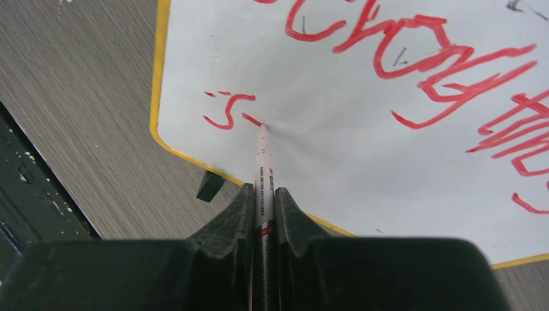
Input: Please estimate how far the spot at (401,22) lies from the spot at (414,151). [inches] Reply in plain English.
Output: The distance of the spot at (401,22) from the spot at (414,151) is about 3.0 inches.
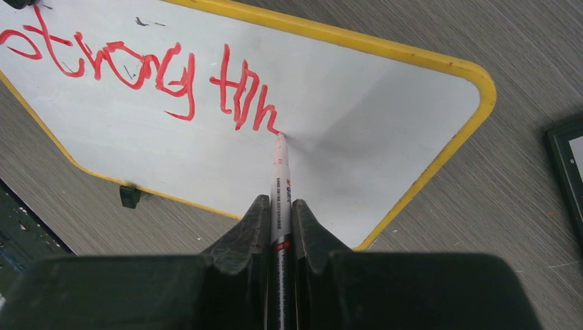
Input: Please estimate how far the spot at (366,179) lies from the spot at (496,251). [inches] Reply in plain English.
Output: The distance of the spot at (366,179) from the spot at (496,251) is about 8.3 inches.
